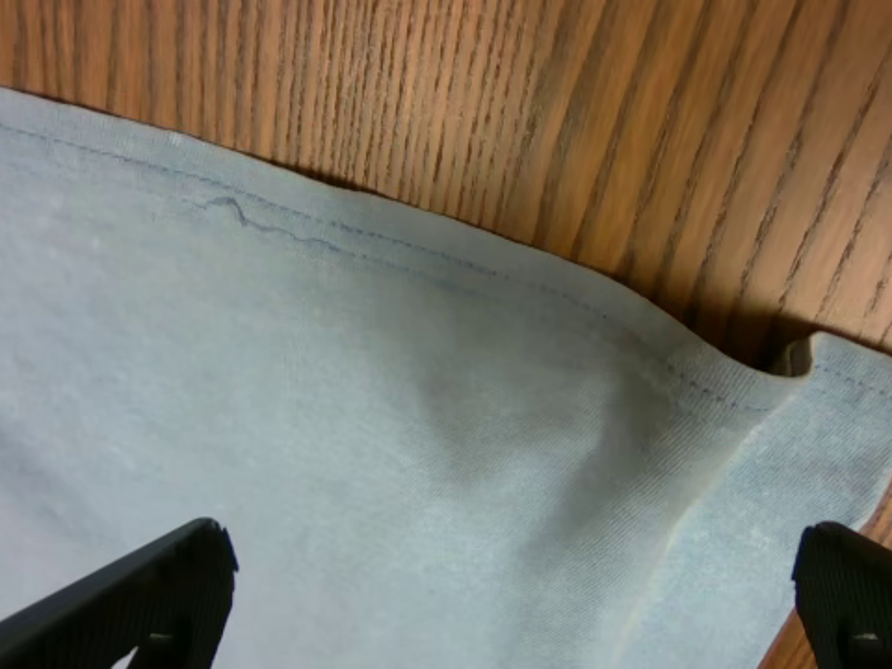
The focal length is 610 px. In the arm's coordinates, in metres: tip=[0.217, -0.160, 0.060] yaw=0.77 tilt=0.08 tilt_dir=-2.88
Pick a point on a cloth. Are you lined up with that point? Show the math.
Cloth: pixel (511, 484)
Spot straight below the gripper: (533, 365)
Offset right in the image ≈ -0.006 m
Offset up in the image ≈ -0.038 m
Image right, in the arm's axes = (cos(yaw), sin(yaw)) = (cos(0.77), sin(0.77)) = (0.718, 0.696)
Image up, in the arm's axes = (-sin(yaw), cos(yaw)) = (-0.696, 0.718)
Move = offset right × image right + offset up × image up = -0.006 × (0.718, 0.696) + (-0.038) × (-0.696, 0.718) = (0.022, -0.031) m
New position = tip + move = (0.217, -0.160) + (0.022, -0.031) = (0.239, -0.191) m
Length of the move = √(0.022² + (-0.031)²) = 0.038 m
Lined up (within 0.02 m)? 0.038 ≥ 0.02, so no
